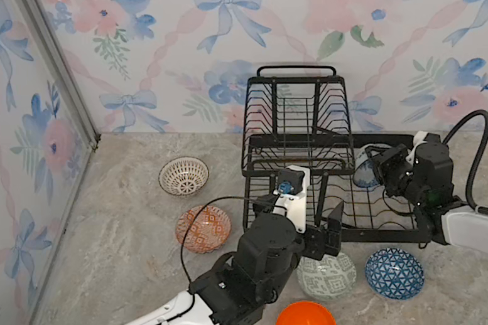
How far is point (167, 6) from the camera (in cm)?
99.1
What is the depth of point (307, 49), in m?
1.07
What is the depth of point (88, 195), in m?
1.11
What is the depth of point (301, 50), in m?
1.07
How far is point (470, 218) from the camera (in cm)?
70.2
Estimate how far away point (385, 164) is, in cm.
88.3
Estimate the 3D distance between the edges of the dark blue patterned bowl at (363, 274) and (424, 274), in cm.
12.0
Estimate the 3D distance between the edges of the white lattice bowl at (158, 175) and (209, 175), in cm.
11.7
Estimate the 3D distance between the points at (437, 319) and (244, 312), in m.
0.50
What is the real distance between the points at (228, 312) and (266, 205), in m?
0.19
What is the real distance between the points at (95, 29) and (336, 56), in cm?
53.9
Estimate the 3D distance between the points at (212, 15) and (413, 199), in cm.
57.1
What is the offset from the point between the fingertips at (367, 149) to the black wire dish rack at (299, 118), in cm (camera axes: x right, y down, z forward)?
-14.2, -6.5, 0.2
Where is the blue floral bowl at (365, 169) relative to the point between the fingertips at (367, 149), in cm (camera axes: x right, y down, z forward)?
-0.7, 4.4, -1.0
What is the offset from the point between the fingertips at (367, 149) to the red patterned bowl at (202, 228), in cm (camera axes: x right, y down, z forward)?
-35.5, 17.2, 4.8
